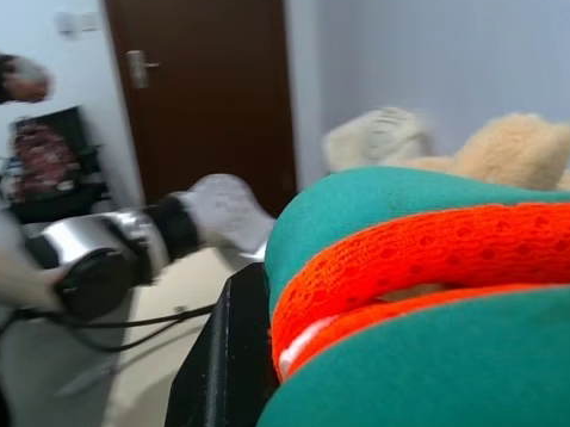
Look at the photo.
Range to the surface at (301, 310)? Answer: 63 mm
Estimate the camera's range to the surface at (91, 245). Answer: 328 mm
nearer the camera? the surface at (79, 284) or the surface at (553, 248) Answer: The surface at (553, 248)
